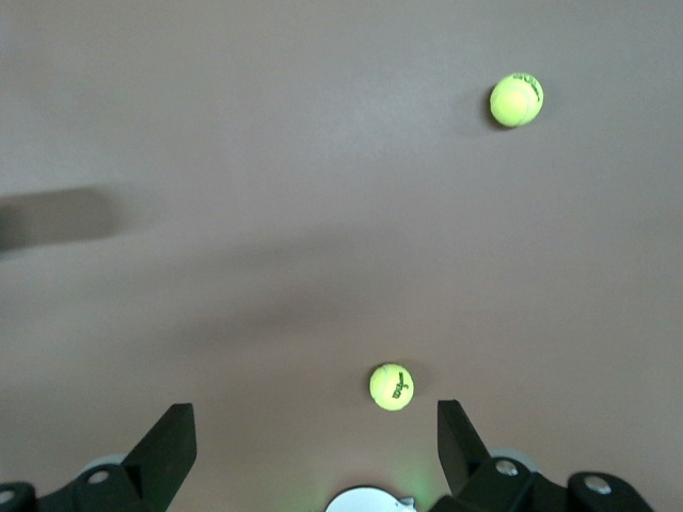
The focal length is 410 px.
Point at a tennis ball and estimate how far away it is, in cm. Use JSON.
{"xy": [518, 93], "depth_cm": 52.9}
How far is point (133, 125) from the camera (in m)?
0.589
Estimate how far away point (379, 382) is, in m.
0.633
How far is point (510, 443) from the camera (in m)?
0.708
